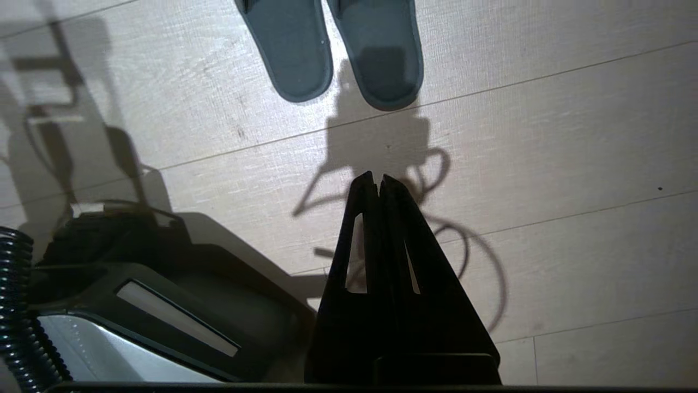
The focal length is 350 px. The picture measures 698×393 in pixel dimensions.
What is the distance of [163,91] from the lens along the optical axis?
1.463 feet

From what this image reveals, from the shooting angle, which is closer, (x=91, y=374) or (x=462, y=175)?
(x=91, y=374)

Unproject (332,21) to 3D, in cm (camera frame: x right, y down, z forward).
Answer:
(-2.4, -20.5, 41.3)

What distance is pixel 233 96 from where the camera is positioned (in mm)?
448

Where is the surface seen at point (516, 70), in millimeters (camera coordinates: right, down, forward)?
(203, -155, 435)

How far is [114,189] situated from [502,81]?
539 mm

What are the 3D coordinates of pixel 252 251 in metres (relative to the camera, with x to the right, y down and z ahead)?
(-0.148, 0.081, 0.522)

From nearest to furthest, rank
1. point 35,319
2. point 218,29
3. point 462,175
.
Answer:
point 35,319, point 218,29, point 462,175

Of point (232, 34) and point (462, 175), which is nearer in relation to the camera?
point (232, 34)

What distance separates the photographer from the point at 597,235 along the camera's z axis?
0.51 m

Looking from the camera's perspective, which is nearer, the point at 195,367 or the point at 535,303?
the point at 195,367

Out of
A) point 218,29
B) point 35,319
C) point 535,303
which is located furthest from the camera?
point 535,303

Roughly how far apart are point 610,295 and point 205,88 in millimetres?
660

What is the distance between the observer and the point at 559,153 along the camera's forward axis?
0.47m

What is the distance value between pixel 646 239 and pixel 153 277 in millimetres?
644

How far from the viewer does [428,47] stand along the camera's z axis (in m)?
0.43

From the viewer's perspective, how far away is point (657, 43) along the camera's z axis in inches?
16.68

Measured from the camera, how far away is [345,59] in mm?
432

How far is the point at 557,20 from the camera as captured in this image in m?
0.42

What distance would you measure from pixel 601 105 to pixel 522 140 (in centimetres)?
10.4

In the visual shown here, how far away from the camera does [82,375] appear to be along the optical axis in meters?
0.28

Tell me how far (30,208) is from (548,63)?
727 millimetres

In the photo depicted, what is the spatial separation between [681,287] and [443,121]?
1.510 feet
